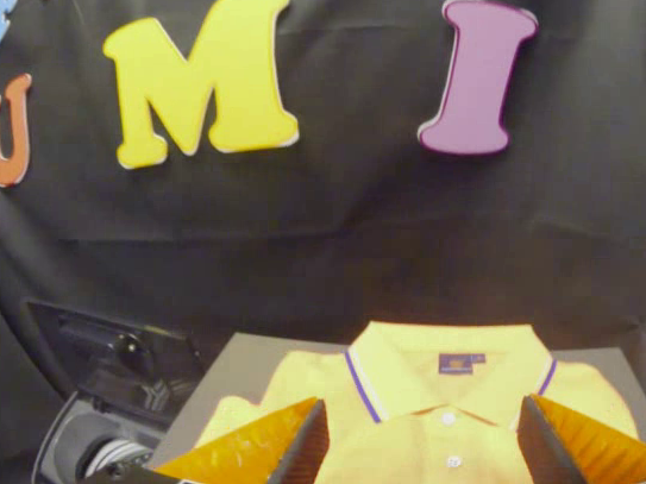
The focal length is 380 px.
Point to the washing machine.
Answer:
(105,415)

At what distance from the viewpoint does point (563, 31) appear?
39.0 centimetres

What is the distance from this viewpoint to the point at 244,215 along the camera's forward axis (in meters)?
0.657

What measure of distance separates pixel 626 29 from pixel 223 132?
2.135 ft

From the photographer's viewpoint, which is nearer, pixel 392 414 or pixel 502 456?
pixel 502 456

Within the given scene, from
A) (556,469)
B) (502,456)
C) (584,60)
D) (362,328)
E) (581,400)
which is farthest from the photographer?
(362,328)

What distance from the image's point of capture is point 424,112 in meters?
0.516

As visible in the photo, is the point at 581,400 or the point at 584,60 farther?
the point at 584,60

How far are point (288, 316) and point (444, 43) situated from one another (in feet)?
1.987

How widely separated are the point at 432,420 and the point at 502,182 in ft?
1.488

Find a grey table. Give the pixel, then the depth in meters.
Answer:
(240,362), 0.333 meters

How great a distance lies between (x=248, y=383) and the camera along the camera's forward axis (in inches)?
11.80

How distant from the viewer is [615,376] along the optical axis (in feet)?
0.662

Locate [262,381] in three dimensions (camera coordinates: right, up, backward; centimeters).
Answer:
(-5.7, -13.1, -30.1)

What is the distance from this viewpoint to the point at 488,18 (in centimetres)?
42.0

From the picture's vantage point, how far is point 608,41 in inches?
14.24

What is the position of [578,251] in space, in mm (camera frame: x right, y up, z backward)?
(398, -15, -507)

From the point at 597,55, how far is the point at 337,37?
383mm

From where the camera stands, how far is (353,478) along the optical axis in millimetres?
162
